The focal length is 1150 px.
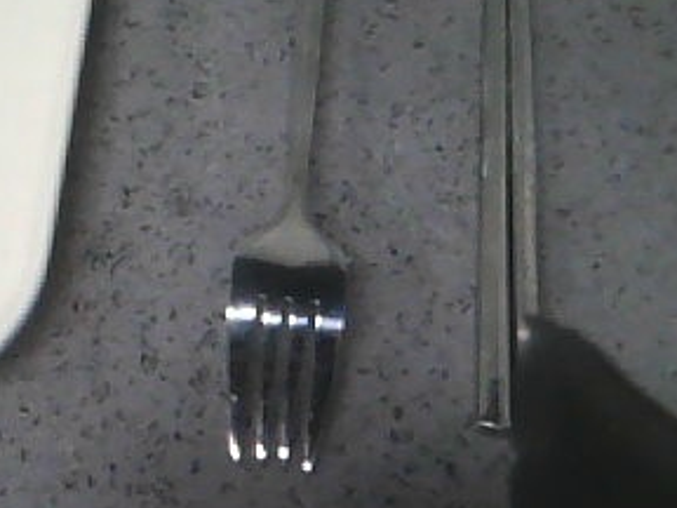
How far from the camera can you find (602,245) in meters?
0.267

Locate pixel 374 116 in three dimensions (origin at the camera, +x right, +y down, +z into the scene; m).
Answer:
(0.009, -0.032, 0.273)

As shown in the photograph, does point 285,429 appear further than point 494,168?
No

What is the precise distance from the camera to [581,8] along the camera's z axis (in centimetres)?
28.9

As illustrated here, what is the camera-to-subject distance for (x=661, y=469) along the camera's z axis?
9.4 centimetres

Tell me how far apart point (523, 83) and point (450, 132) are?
0.022 metres

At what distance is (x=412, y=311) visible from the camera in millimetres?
257

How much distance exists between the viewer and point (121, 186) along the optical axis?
0.851 feet

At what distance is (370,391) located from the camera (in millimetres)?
249

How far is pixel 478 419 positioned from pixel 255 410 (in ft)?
0.150

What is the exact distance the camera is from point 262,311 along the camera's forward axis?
249mm

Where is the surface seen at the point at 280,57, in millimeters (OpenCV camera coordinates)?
(-14, -47, 276)

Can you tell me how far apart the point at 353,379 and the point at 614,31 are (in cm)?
10.9

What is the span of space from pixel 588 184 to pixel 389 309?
0.056 metres

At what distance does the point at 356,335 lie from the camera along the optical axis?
25.3 centimetres

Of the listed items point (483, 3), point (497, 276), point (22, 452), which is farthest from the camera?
point (483, 3)

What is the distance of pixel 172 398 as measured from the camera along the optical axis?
9.62 inches

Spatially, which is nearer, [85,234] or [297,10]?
[85,234]

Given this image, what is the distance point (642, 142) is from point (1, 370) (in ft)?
0.504

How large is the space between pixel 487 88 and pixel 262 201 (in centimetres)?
6.1

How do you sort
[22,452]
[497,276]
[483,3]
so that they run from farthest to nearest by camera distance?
[483,3] > [497,276] > [22,452]

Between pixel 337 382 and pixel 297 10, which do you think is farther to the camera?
pixel 297 10

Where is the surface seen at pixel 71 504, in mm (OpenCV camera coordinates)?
(-54, 50, 234)
